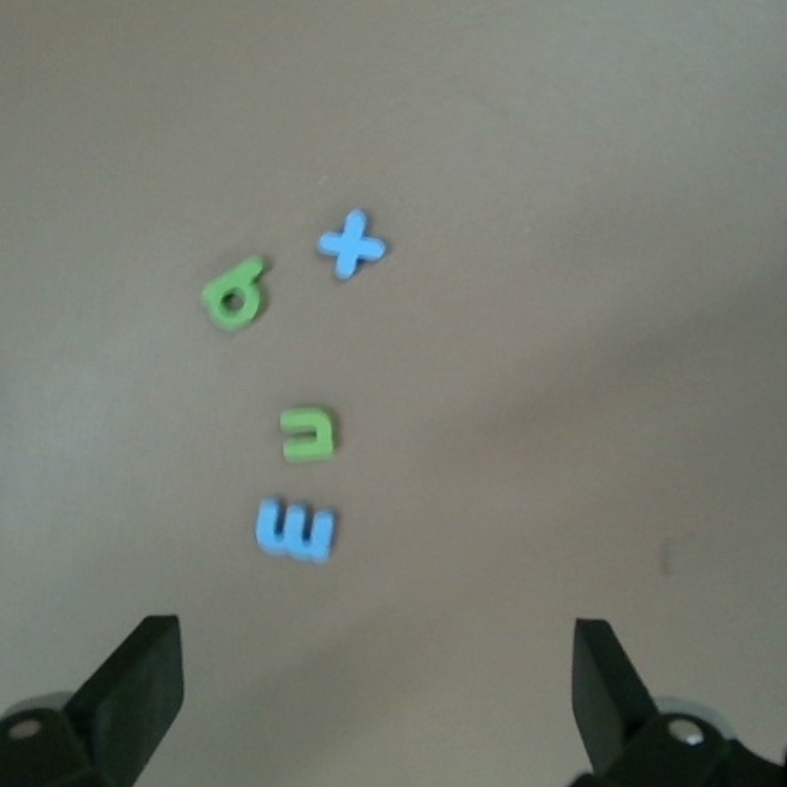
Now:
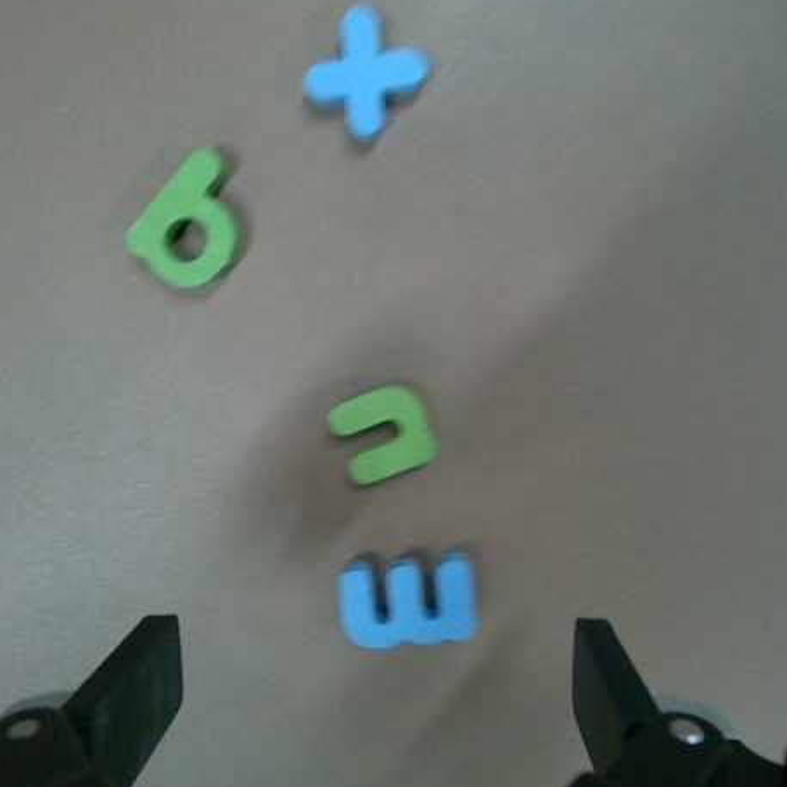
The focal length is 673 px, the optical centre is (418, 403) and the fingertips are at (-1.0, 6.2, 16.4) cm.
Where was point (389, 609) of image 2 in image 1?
[283, 531]
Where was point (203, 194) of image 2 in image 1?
[248, 279]
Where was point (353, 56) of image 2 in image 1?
[348, 235]
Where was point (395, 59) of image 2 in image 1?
[369, 242]
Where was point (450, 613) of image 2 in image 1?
[316, 544]
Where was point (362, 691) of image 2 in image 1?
[256, 575]
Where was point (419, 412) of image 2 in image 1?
[329, 429]
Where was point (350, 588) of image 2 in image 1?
[265, 512]
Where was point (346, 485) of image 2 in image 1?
[279, 457]
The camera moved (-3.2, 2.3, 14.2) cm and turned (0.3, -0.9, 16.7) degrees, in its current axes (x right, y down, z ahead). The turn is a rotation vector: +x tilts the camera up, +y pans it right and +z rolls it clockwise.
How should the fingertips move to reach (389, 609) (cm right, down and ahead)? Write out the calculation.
Match in image 1: (283, 531)
Lens distortion: small
With the camera's turn undone = (283, 531) rotated by (-0.3, 0.9, -16.7) degrees = (337, 566)
Shift in x = 337 − 389 = -52 px
Pixels from centre = 337 − 418 = -81 px
Depth = (focal length × move right − pixels from centre × move ahead) ÷ shift = (673 × (-3.2) − (-81) × 14.2) ÷ (-52) = (-2153.6 − (-1150.2)) ÷ (-52) = -1003.4 ÷ (-52) = 19.3 cm
Right of the camera = (x − centre x) × depth ÷ focal length = (389 − 418) × 19.3 ÷ 673 = -0.8 cm
Down from the camera = (y − centre y) × depth ÷ focal length = (609 − 403) × 19.3 ÷ 673 = 5.9 cm
Offset = (right, down, depth) − fingertips = (-0.8, 5.9, 19.3) − (-1.0, 6.2, 16.4) = (0.2, -0.3, 2.9) cm
Between the fingers? no
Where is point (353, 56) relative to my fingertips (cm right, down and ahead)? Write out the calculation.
Match in image 1: (348, 235)
Lens distortion: small
With the camera's turn undone = (348, 235) rotated by (-0.3, 0.9, -16.7) degrees = (314, 265)
Shift in y = 265 − 56 = 209 px
Pixels from centre = 265 − 403 = -138 px
Depth = (focal length × move down − pixels from centre × move ahead) ÷ shift = (673 × 2.3 − (-138) × 14.2) ÷ 209 = (1547.9 − (-1959.6)) ÷ 209 = 3507.5 ÷ 209 = 16.8 cm
Right of the camera = (x − centre x) × depth ÷ focal length = (353 − 418) × 16.8 ÷ 673 = -1.6 cm
Down from the camera = (y − centre y) × depth ÷ focal length = (56 − 403) × 16.8 ÷ 673 = -8.7 cm
Offset = (right, down, depth) − fingertips = (-1.6, -8.7, 16.8) − (-1.0, 6.2, 16.4) = (-0.6, -14.9, 0.4) cm
Between the fingers? no
